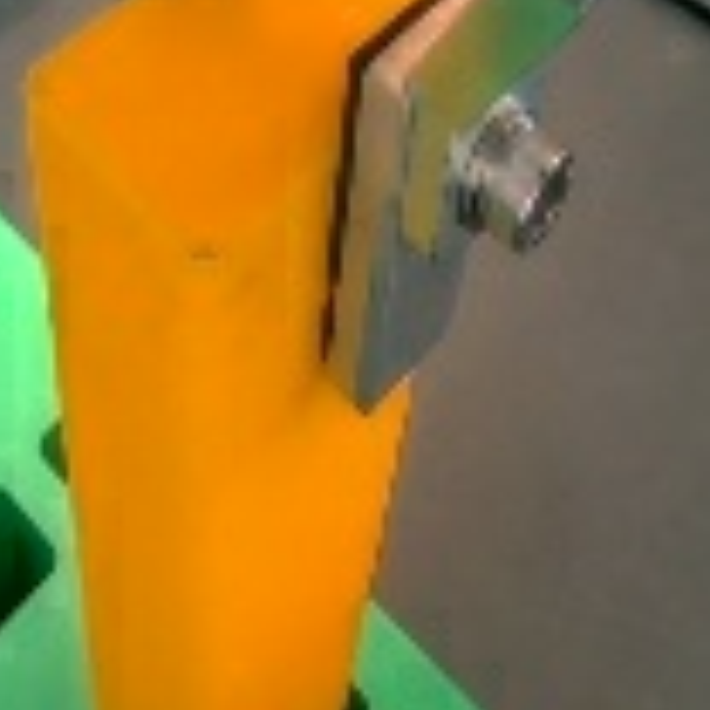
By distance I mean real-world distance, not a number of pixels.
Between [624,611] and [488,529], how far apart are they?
0.044m

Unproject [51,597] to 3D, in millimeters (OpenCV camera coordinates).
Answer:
(-75, 45, 257)

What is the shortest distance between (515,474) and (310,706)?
156 millimetres

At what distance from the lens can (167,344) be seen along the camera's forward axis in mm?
121

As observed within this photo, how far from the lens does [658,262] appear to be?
16.07 inches

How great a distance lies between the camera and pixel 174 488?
0.448 ft

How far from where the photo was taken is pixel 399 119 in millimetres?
112

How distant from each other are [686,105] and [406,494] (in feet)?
0.629

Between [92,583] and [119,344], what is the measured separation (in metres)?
0.055

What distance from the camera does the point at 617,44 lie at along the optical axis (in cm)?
47.0

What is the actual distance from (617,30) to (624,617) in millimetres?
218

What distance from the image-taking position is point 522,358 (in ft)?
1.242

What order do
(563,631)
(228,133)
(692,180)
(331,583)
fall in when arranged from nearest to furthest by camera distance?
(228,133)
(331,583)
(563,631)
(692,180)

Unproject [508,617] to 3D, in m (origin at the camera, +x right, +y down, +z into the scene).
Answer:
(0.045, 0.060, 0.327)

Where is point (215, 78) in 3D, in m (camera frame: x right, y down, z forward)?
(-0.017, -0.024, 0.125)

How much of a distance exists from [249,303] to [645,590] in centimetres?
24.5

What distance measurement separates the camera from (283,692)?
0.637 feet

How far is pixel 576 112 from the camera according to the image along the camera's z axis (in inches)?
17.57

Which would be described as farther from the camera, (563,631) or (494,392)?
(494,392)

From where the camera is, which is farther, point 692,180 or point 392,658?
point 692,180

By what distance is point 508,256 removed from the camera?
403 millimetres

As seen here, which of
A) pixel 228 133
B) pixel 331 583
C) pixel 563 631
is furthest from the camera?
pixel 563 631

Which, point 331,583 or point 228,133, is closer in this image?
point 228,133
